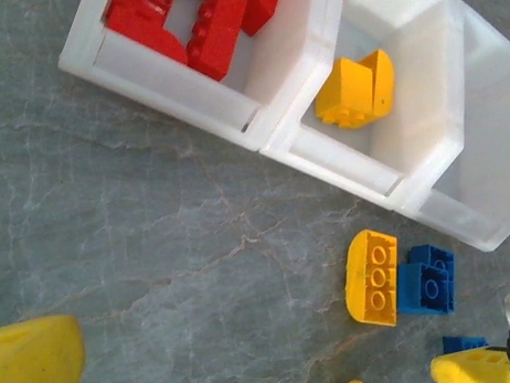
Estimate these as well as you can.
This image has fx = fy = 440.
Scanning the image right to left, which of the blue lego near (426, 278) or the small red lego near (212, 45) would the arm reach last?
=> The small red lego.
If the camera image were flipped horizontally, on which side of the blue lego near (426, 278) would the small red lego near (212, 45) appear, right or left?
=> Right.
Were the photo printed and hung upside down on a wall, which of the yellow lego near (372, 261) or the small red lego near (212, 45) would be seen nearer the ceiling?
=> The yellow lego.
